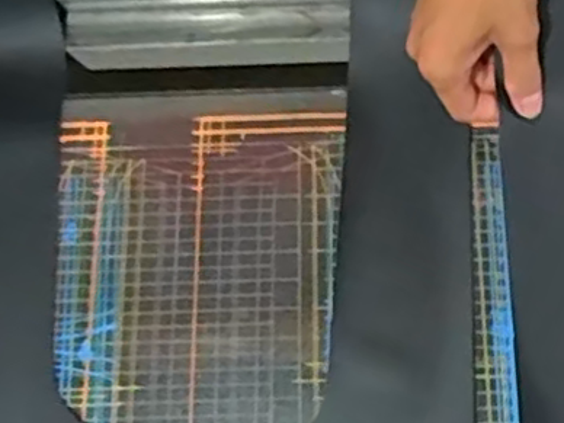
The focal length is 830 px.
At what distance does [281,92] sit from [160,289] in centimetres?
16.3

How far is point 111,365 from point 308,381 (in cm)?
13.1

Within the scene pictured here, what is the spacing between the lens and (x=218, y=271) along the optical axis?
0.575 meters

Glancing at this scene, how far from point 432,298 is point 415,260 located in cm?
2.8

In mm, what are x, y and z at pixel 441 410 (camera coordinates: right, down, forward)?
(103, 128, 528)

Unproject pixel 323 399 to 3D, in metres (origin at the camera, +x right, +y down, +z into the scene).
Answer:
(0.028, 0.122, 0.544)

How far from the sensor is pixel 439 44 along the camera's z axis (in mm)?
476

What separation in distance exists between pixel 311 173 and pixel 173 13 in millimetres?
165

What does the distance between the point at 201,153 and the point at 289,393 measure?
178 millimetres

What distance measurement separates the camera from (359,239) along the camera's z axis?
56.4 cm

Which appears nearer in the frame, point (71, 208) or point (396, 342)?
point (396, 342)

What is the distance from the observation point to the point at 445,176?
22.29 inches

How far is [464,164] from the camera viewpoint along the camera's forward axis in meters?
0.566

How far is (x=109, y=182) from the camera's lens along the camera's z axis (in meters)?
0.602

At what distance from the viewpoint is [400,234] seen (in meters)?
0.561

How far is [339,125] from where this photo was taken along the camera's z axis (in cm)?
58.8

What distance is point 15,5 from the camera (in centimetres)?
61.5

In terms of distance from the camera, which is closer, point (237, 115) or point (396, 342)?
point (396, 342)

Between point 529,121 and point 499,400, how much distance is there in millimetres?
182

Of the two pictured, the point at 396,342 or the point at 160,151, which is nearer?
the point at 396,342

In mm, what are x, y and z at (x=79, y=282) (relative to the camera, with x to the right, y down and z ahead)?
(-135, 48, 585)
